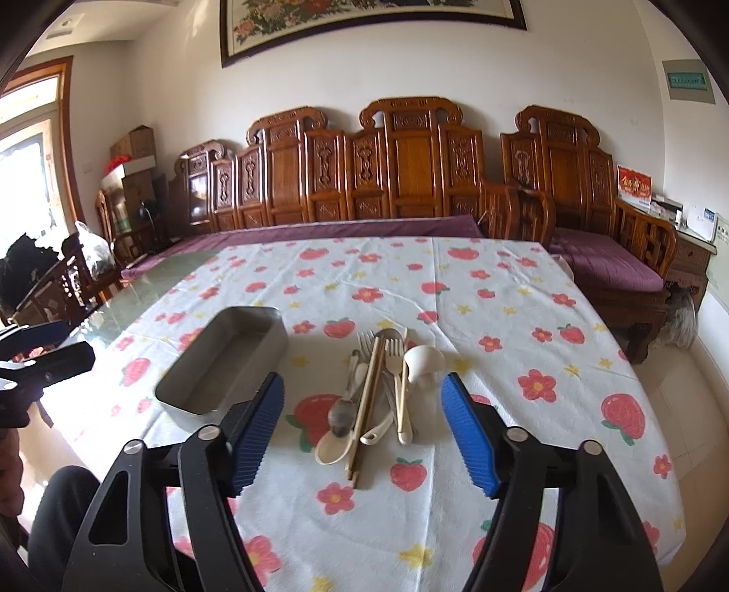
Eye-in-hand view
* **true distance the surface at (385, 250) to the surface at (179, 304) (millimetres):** 532
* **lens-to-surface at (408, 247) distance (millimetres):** 704
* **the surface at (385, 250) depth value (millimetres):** 699
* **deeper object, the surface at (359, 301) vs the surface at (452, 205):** surface at (452, 205)
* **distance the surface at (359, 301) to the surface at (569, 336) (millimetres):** 371
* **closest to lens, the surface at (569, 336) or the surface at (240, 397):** surface at (240, 397)
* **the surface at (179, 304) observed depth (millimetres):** 574
